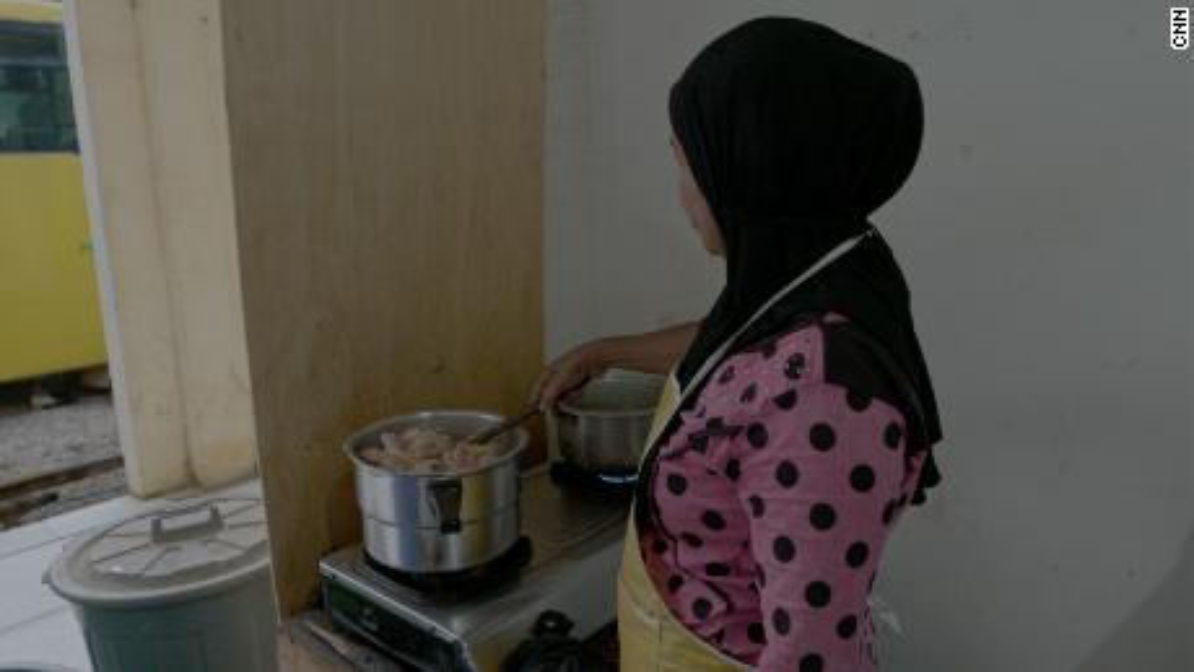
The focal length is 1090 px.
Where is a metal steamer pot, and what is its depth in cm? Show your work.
Position in the image: (439, 499)
Opposite edges: (362, 512), (520, 483)
Apparent size = √((520 - 362)² + (512 - 483)²) = 161 px
Real size ≈ 23.6 cm
Depth = focal length · real size / apparent size = 1090 · 23.6 / 161 = 159.8 cm
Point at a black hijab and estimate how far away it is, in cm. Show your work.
Position in the image: (805, 190)
Opposite edges: (759, 19), (914, 502)
Apparent size = √((914 - 759)² + (502 - 19)²) = 507 px
Real size ≈ 58.2 cm
Depth = focal length · real size / apparent size = 1090 · 58.2 / 507 = 125.1 cm
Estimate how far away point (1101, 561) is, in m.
1.790
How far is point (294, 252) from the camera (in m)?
1.717
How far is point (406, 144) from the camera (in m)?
1.847
